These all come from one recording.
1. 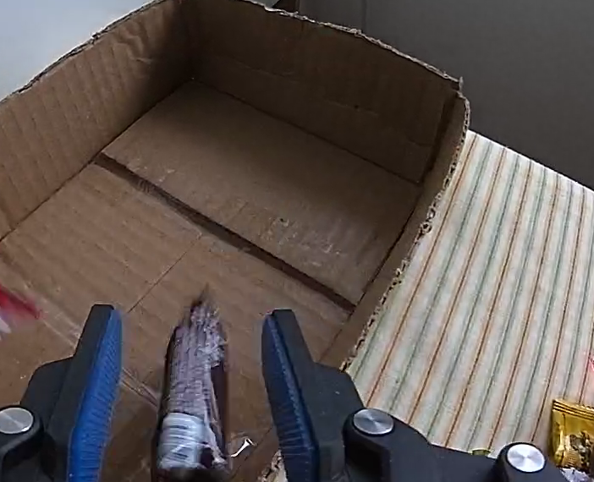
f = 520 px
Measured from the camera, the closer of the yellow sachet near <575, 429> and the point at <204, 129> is the yellow sachet near <575, 429>.
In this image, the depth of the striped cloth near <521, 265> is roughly 243 mm.
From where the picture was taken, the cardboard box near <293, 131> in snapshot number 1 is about 278 mm away.
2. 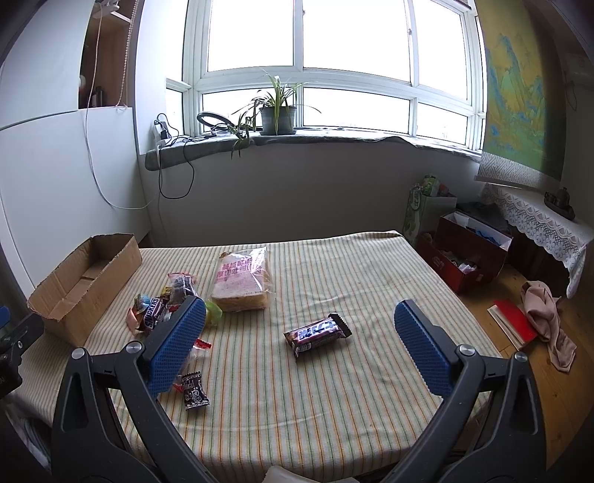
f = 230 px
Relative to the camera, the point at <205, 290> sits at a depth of 347 mm.
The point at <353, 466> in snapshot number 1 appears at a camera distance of 78 mm.
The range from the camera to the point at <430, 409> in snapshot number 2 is 160 mm.
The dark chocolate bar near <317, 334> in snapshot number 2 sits 250 mm from the camera.
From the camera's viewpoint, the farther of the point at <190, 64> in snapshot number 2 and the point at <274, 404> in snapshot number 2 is the point at <190, 64> in snapshot number 2.
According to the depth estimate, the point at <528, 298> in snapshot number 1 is 233 mm from the camera.
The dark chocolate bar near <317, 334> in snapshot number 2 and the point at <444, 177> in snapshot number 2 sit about 970 mm from each other.
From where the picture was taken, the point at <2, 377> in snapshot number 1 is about 184 mm away.
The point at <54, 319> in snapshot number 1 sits 202 mm from the camera.
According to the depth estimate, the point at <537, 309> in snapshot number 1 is 230 mm from the camera.
